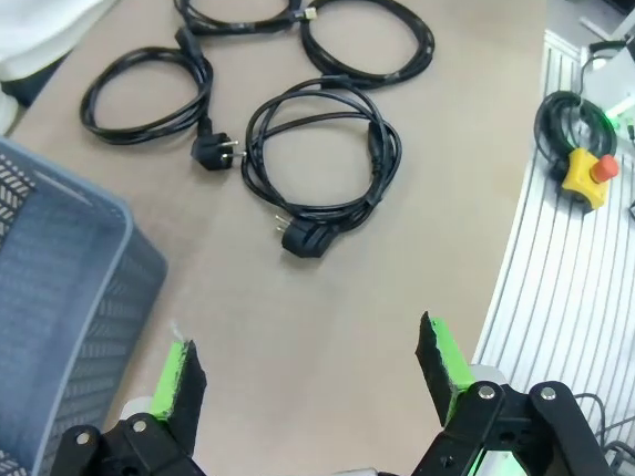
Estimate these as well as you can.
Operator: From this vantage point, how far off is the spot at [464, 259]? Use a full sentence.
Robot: Measured from the camera, the spot at [464, 259] is 0.394 m away.
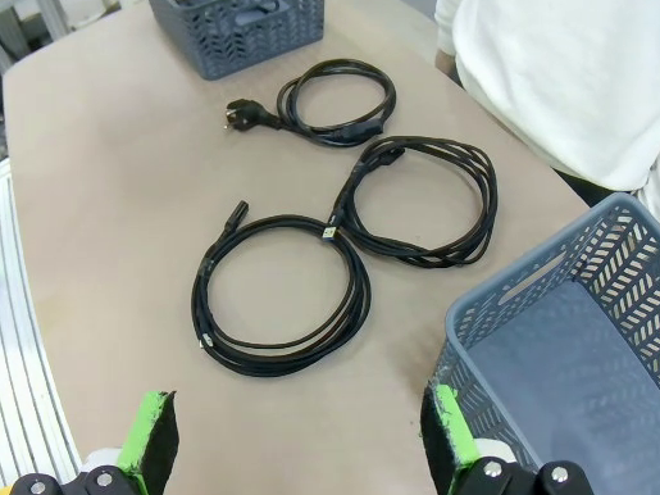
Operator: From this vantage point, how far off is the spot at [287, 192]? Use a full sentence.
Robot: Measured from the camera, the spot at [287, 192] is 0.503 m away.
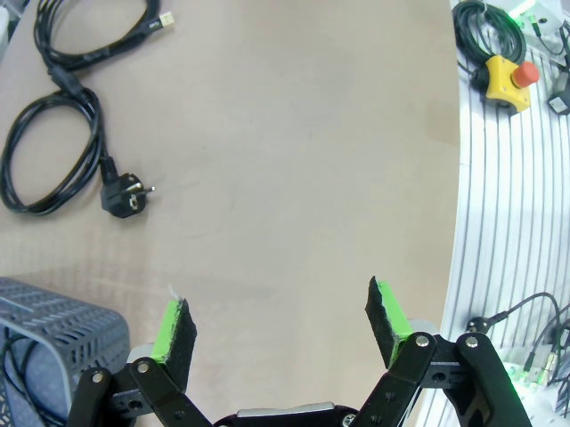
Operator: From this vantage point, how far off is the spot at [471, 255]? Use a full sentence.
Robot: Measured from the camera, the spot at [471, 255] is 0.441 m away.
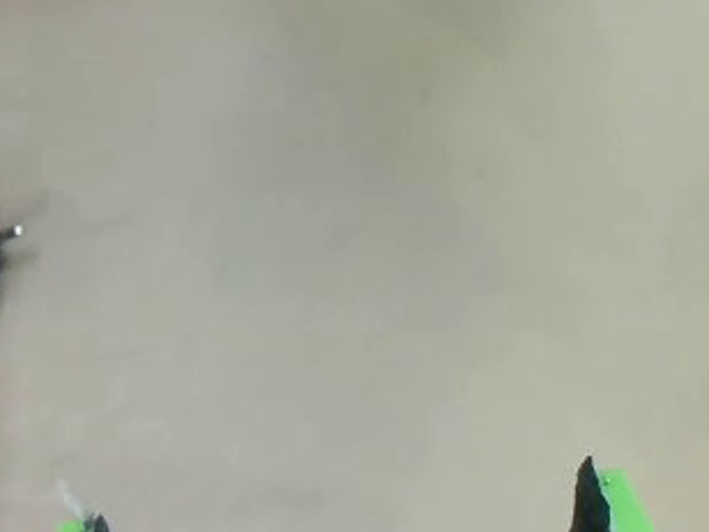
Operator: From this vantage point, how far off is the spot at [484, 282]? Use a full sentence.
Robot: Measured from the camera, the spot at [484, 282] is 0.291 m away.
